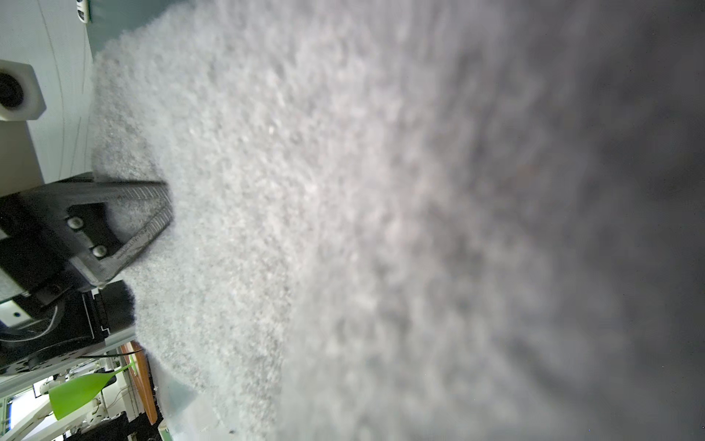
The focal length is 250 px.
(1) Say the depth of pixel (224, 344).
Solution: about 13.9 centimeters
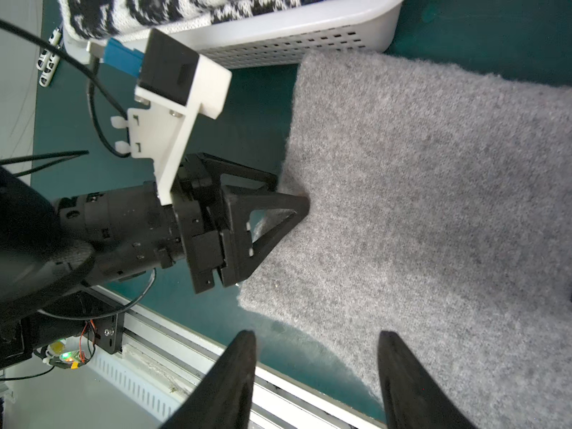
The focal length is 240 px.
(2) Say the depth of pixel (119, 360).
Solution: about 39.6 centimeters
